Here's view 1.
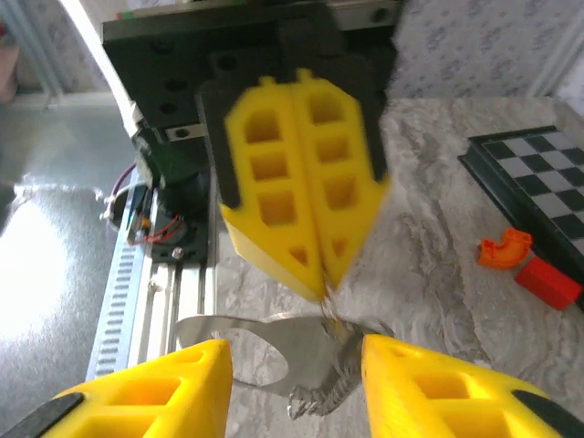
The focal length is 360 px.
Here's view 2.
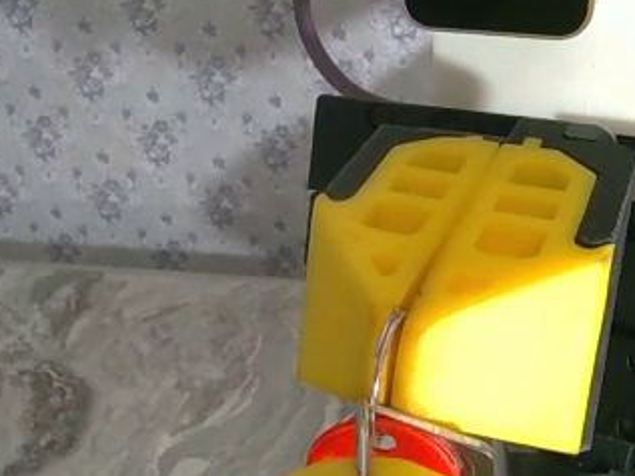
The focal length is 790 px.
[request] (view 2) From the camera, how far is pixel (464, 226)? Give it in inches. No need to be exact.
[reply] 5
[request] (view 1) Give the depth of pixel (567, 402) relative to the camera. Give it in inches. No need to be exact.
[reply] 15
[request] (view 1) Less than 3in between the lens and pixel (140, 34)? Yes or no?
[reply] No.
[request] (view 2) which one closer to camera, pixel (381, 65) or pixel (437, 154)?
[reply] pixel (437, 154)
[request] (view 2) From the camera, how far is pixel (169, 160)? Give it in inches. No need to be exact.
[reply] 30
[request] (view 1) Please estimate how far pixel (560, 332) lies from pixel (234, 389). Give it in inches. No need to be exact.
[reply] 15
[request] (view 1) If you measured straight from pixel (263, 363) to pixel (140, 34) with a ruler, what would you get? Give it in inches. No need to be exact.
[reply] 14
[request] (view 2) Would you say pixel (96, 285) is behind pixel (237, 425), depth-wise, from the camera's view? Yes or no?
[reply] Yes.
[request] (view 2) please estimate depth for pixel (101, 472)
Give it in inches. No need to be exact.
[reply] 21
